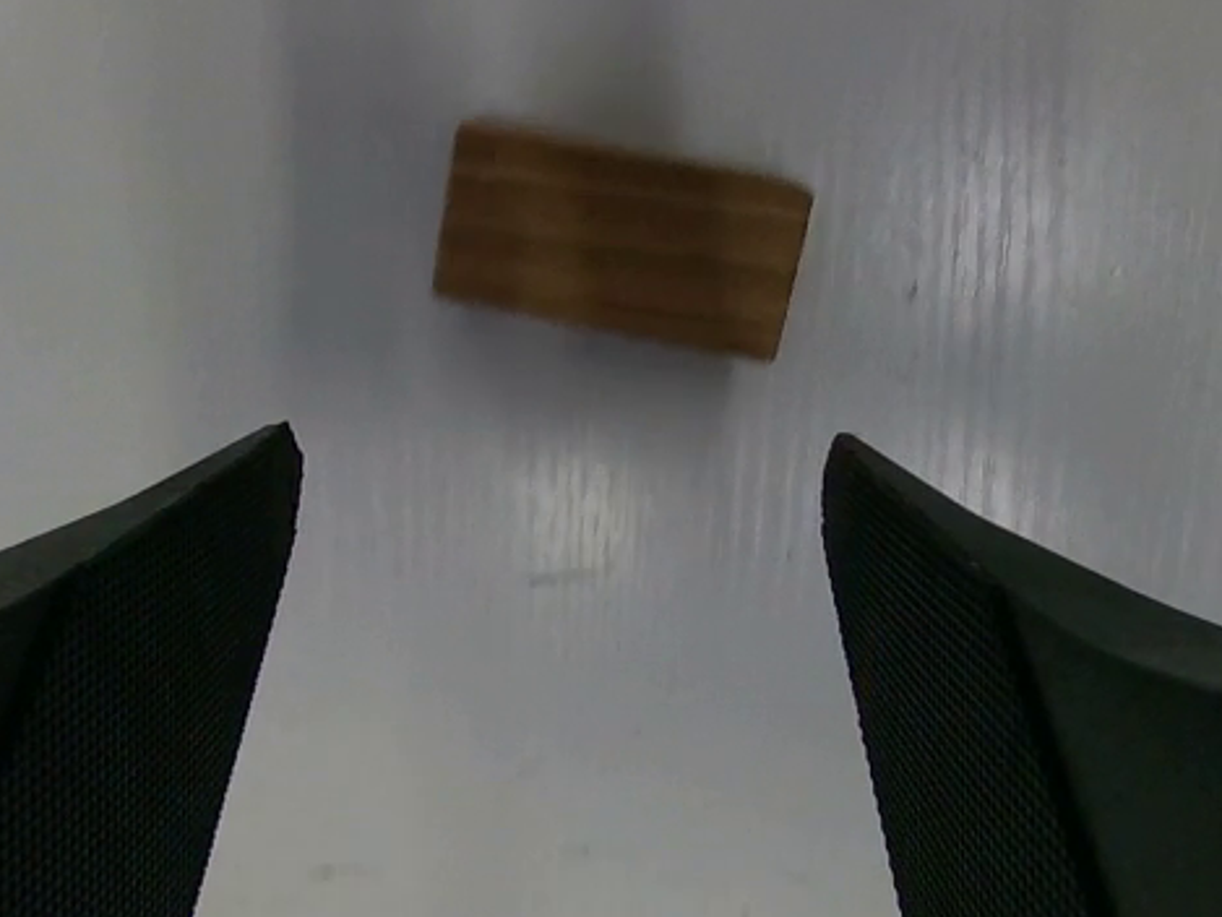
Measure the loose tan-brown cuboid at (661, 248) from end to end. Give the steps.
True size ≈ 5.9 cm
Endpoints: (444, 206), (794, 274)
Size in the image = √((794 - 444)² + (274 - 206)²) = 357 px
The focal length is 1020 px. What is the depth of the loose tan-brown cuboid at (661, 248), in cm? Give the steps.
Depth = focal length × true size / size in the image = 1020 × 5.9 / 357 = 16.9 cm
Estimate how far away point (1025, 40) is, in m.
0.170
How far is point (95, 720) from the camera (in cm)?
9.2
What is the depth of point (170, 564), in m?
0.108
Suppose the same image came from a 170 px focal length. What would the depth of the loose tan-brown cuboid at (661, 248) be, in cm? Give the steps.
Depth = focal length × true size / size in the image = 170 × 5.9 / 357 = 2.8 cm
